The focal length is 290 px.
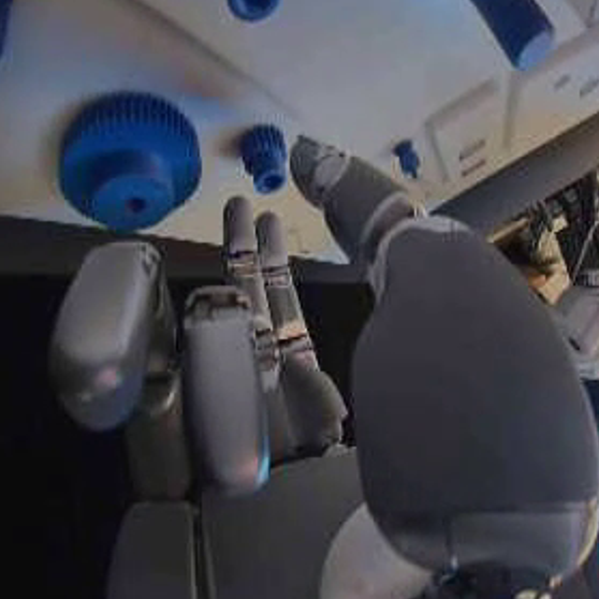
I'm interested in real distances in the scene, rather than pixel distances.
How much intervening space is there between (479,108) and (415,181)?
89mm

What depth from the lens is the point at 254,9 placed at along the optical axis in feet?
0.19

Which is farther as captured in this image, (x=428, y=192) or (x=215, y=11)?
(x=428, y=192)

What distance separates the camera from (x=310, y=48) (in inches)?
3.85

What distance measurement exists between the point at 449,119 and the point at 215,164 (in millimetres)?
144

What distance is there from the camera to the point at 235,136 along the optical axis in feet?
0.43

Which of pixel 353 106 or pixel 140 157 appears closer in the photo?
pixel 140 157

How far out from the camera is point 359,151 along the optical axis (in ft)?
0.57

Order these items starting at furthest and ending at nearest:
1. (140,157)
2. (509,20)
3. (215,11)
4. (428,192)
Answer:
(428,192), (140,157), (215,11), (509,20)

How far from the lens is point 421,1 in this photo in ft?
0.27

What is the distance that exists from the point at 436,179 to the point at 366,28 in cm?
18.4

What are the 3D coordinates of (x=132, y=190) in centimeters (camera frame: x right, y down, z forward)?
(-6.5, -3.2, 10.0)

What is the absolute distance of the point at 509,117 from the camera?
163 mm

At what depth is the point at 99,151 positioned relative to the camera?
0.09m

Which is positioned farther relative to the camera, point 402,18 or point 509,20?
point 402,18

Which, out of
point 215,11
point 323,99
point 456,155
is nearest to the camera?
point 215,11

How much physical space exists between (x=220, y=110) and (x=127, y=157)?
42mm

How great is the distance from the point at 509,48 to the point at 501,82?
0.364 feet

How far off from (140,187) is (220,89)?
0.04m

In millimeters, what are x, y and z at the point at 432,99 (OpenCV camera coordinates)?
(76, -95, 142)

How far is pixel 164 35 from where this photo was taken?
7.5cm

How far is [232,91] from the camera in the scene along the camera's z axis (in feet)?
0.35

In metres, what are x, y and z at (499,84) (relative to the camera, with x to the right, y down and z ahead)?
(0.122, -0.109, 0.133)
